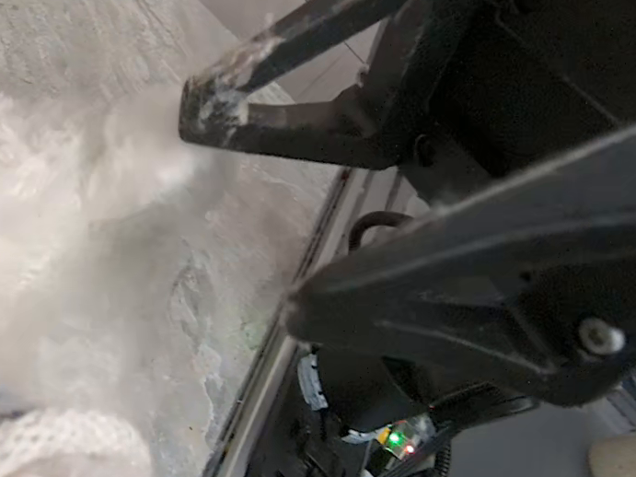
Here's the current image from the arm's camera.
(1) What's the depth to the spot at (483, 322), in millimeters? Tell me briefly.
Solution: The camera sees the spot at (483, 322) at a depth of 149 millimeters.
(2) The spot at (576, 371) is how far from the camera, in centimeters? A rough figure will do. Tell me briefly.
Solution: Along the camera's viewing axis, the spot at (576, 371) is 16 centimeters out.
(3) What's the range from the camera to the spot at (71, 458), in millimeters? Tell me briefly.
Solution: From where the picture was taken, the spot at (71, 458) is about 86 millimeters away.
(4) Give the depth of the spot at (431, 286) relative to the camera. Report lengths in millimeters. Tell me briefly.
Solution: The spot at (431, 286) lies at roughly 123 millimeters from the camera.
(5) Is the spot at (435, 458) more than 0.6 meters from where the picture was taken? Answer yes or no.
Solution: no
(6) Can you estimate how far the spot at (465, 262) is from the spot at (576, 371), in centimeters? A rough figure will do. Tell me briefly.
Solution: The spot at (576, 371) and the spot at (465, 262) are 5 centimeters apart.
